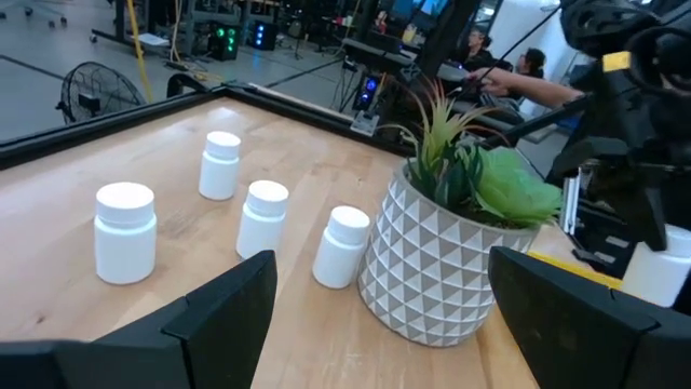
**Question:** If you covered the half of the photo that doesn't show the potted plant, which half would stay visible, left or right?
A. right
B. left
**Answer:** A.

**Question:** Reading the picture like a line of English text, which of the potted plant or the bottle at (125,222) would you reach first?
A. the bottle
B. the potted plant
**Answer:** A.

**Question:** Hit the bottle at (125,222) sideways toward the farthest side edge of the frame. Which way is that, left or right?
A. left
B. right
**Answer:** B.

